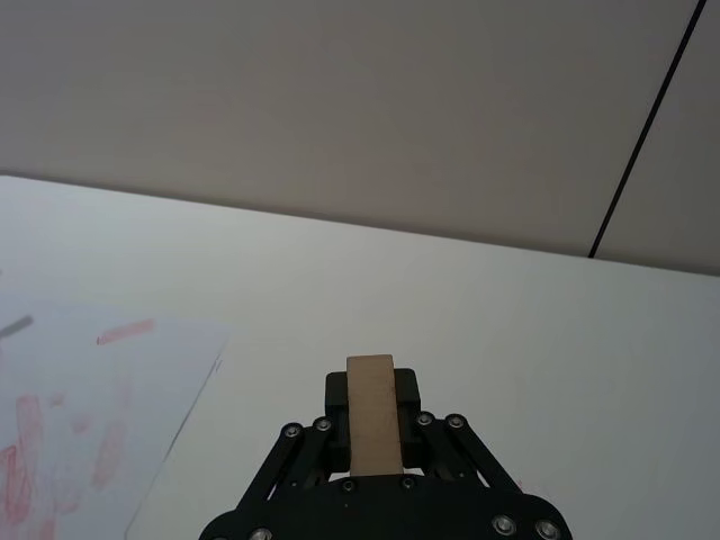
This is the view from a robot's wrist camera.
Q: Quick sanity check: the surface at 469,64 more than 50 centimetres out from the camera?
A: no
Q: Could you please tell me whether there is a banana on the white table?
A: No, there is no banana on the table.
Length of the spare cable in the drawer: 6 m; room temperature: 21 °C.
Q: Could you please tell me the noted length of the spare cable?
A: 6 m
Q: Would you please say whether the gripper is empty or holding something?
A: The gripper is holding a tan, wood-like block.
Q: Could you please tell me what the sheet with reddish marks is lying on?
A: The white table.
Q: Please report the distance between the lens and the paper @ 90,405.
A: about 28.7 centimetres
